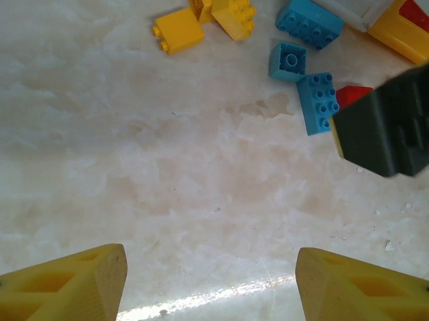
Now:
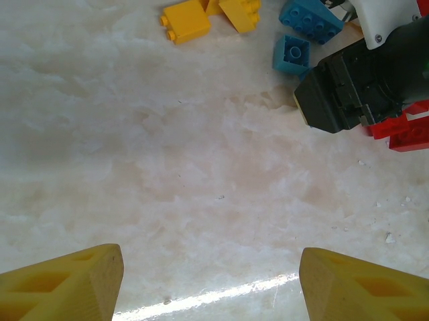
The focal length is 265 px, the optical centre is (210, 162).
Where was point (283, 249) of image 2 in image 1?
[281, 259]
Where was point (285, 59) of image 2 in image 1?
[280, 68]
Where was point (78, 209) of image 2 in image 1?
[73, 226]
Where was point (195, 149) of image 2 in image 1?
[190, 161]
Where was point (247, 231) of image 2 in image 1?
[243, 242]
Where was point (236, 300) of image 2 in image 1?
[234, 312]
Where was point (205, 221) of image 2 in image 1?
[201, 234]
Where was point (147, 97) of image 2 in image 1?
[141, 110]
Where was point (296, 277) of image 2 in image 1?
[293, 286]
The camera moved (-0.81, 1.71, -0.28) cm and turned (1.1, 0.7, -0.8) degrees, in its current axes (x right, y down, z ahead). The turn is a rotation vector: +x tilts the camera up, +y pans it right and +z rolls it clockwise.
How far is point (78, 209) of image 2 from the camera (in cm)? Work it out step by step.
Same point in image 1: (73, 226)
Lens distortion: small
Corrected for the turn = (73, 226) rotated by (-1.1, -0.7, 0.8) degrees = (67, 230)
Disparity in y = 230 - 209 = 21 px
Pixels from centre = 230 - 162 = 68 px
Depth = (focal length * move down - pixels from centre * move ahead) / disparity = (265 * 1.71 - 68 * (-0.28)) / 21 = (453.15 - (-19.04)) / 21 = 472.19 / 21 = 22.5 cm
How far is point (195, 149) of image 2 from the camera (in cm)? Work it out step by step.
Same point in image 1: (190, 161)
Lens distortion: small
Corrected for the turn = (190, 161) rotated by (-1.1, -0.7, 0.8) degrees = (187, 166)
Disparity in y = 166 - 149 = 17 px
Pixels from centre = 166 - 162 = 4 px
Depth = (focal length * move down - pixels from centre * move ahead) / disparity = (265 * 1.71 - 4 * (-0.28)) / 17 = (453.15 - (-1.12)) / 17 = 454.27 / 17 = 26.7 cm
